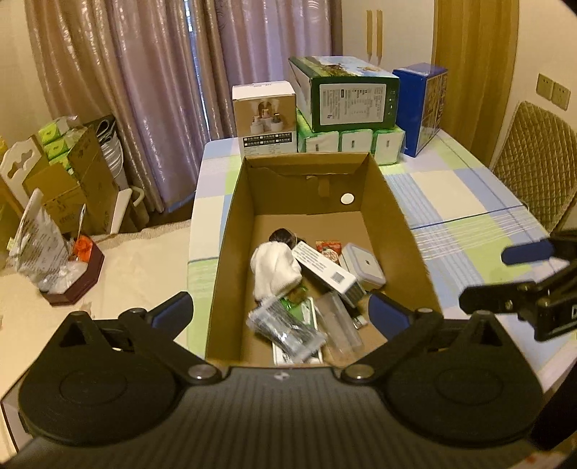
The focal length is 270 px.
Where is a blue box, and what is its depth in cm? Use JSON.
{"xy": [426, 108], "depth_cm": 57.1}
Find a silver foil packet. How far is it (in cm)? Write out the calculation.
Position in the image: (284, 330)
Edges: (274, 344), (295, 318)
Size in the image = sqrt((295 - 274)^2 + (344 - 318)^2) = 33 px
True size: about 3.8 cm
Depth = focal length * true size / size in the image = 270 * 3.8 / 33 = 31.1 cm
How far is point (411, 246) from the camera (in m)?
0.28
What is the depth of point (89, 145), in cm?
94.1
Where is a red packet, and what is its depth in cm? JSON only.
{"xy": [330, 248], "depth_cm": 42.5}
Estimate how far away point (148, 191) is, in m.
1.63
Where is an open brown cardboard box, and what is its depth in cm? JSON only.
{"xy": [392, 216], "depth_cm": 33.8}
